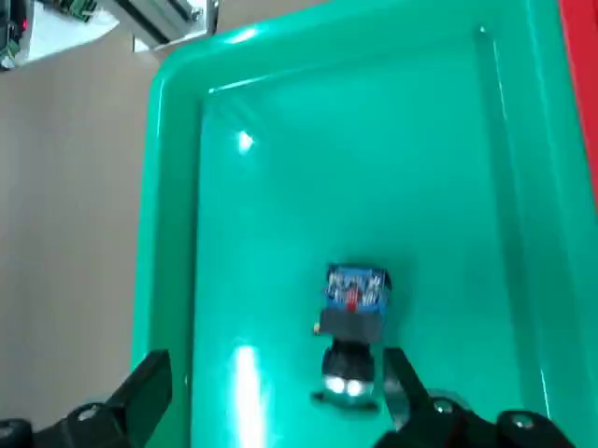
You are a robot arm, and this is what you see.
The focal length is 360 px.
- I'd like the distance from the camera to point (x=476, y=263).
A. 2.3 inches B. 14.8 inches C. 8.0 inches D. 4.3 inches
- C. 8.0 inches
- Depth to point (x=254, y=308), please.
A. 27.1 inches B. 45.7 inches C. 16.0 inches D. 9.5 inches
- D. 9.5 inches
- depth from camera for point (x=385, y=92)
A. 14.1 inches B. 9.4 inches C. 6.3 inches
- B. 9.4 inches
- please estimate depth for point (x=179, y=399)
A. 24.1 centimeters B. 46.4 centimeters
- A. 24.1 centimeters
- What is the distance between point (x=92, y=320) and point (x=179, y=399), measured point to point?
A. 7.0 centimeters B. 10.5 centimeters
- B. 10.5 centimeters
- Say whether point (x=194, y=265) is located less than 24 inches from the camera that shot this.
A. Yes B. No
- A. Yes
